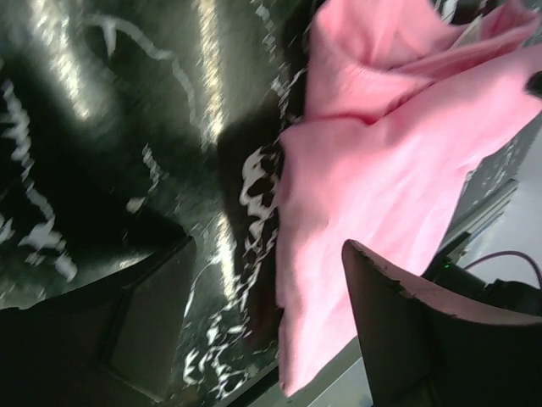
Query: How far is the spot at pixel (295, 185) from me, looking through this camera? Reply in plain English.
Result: It's roughly 15.4 cm from the lens.
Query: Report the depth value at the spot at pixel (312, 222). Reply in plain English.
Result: Roughly 15.6 cm from the viewpoint.
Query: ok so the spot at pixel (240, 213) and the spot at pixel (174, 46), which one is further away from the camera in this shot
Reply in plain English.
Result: It's the spot at pixel (240, 213).
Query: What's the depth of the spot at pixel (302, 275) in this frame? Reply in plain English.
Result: Close to 16.8 cm.
